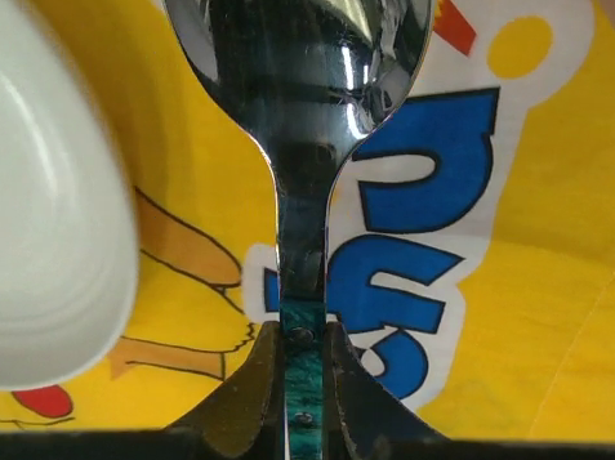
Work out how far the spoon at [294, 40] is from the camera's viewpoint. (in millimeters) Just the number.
105
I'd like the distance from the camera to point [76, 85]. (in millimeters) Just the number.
135
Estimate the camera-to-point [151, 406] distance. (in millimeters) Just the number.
247
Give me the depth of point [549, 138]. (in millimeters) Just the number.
143
